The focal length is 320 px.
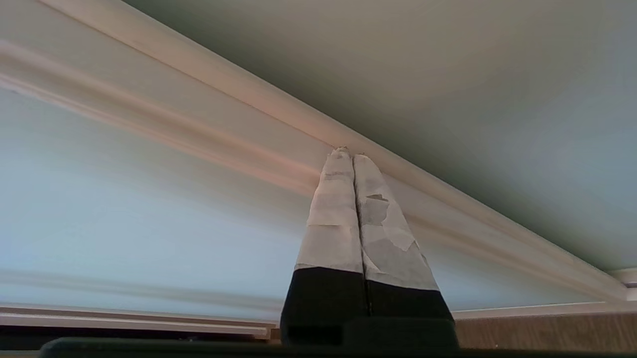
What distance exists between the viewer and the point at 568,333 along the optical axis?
1.863 ft

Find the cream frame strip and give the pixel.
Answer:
(278, 106)

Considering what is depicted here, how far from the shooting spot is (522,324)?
62.4 cm

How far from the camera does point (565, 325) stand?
1.882ft
